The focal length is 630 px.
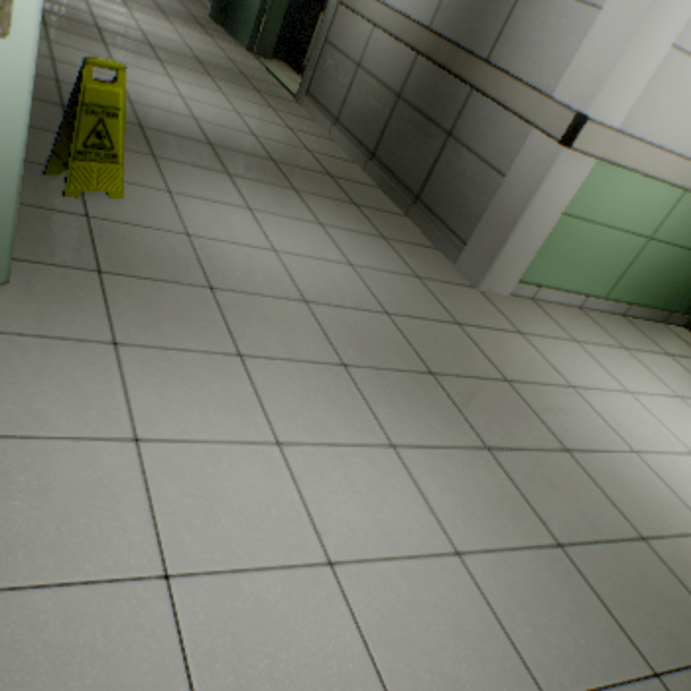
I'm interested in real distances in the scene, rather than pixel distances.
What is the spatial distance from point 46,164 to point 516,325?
9.35 ft

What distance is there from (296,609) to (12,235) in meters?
1.58

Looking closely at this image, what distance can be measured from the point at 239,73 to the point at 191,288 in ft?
15.7

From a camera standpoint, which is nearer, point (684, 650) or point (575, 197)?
point (684, 650)

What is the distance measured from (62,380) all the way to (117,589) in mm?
796

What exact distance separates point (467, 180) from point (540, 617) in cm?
318

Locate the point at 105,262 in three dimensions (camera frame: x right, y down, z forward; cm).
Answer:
(-105, -35, 268)

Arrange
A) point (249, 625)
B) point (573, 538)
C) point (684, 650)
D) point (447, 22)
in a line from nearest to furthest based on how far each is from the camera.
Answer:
point (249, 625) < point (684, 650) < point (573, 538) < point (447, 22)

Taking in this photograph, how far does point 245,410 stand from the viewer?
225 cm

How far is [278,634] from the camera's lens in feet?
5.10

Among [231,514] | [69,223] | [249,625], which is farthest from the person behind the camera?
[69,223]

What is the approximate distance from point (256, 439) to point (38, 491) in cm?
75

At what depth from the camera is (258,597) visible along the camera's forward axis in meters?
1.62

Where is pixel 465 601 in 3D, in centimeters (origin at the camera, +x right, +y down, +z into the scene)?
(36, 80, 193)

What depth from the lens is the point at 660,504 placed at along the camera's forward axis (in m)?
2.93

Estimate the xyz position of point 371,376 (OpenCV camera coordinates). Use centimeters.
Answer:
(10, 15, 281)

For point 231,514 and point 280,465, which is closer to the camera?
point 231,514

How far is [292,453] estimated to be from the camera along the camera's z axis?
2.16 metres

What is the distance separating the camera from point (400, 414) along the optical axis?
2.66 meters

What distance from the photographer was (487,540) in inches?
87.3

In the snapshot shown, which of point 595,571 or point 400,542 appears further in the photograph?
point 595,571

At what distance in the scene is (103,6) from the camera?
688 cm

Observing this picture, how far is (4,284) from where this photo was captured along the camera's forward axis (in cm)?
221
